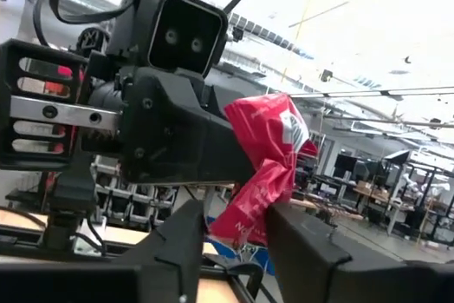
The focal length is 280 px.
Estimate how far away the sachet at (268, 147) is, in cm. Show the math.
Physical size ≈ 5.6 cm
Edge pixels: (256, 242), (275, 93)
Size in the image = √((275 - 256)² + (242 - 93)²) = 150 px
Distance = focal length × physical size / size in the image = 280 × 5.6 / 150 = 10.5 cm
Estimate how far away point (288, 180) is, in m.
0.102
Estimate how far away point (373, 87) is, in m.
4.807
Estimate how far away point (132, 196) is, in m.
2.180
